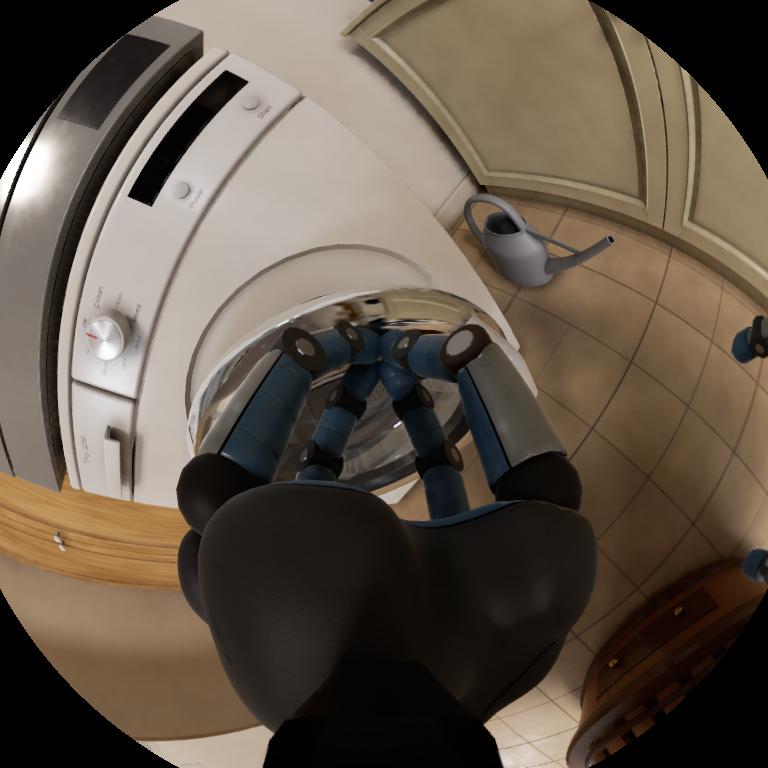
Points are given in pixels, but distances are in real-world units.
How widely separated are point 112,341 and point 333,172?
0.918 feet

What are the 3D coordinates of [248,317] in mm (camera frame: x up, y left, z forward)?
(75, 152, 261)

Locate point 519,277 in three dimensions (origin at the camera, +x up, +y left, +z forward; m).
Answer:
(0.314, -0.399, 0.659)

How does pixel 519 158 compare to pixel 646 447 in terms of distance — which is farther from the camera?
pixel 519 158

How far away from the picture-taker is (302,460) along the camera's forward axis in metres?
0.141

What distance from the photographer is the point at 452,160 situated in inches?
30.33

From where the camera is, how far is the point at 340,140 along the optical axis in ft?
0.614

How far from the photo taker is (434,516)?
121mm

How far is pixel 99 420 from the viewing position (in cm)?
18.1

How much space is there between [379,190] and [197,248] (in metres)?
0.206

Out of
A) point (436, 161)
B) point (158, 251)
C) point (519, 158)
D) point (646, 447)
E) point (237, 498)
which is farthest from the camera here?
point (436, 161)

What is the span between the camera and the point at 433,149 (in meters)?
0.709

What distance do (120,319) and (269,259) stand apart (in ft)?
0.552

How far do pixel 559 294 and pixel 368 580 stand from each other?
32.52 inches

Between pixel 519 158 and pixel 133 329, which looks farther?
pixel 519 158

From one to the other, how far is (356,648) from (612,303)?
2.702 feet

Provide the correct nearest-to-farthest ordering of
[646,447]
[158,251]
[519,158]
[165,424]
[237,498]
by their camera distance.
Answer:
[237,498], [158,251], [165,424], [646,447], [519,158]

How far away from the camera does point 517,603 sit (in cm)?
3.0

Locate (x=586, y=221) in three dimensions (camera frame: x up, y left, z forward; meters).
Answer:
(0.539, -0.672, 0.566)

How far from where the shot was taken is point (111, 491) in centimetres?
20.1

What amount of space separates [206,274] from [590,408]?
0.760 meters

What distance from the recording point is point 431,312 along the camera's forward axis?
0.616 feet

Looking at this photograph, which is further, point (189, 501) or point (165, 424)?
point (165, 424)
